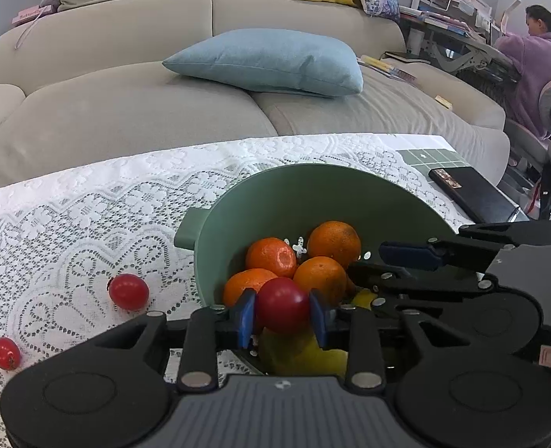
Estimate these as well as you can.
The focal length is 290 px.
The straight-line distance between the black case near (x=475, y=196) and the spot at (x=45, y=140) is 763mm.
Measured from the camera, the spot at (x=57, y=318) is 190mm away.
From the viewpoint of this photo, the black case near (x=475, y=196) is 389mm away.
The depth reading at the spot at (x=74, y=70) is 737mm.
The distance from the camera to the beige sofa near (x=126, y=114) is 469mm.
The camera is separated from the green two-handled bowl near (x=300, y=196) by 252mm.
